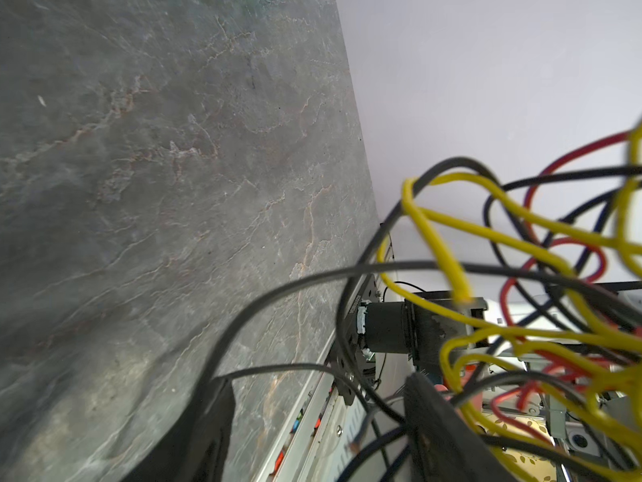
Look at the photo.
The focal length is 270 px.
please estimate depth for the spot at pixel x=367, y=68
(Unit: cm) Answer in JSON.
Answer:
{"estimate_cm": 52.3}
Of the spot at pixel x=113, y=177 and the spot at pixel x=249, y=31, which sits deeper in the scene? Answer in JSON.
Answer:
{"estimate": "spot at pixel x=249, y=31"}
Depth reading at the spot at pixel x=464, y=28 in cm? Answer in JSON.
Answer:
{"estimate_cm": 48.0}
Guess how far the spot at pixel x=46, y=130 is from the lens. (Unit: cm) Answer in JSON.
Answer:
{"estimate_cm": 10.1}
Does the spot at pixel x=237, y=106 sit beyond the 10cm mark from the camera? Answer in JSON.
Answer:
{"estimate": true}
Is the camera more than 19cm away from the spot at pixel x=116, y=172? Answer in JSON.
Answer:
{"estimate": false}
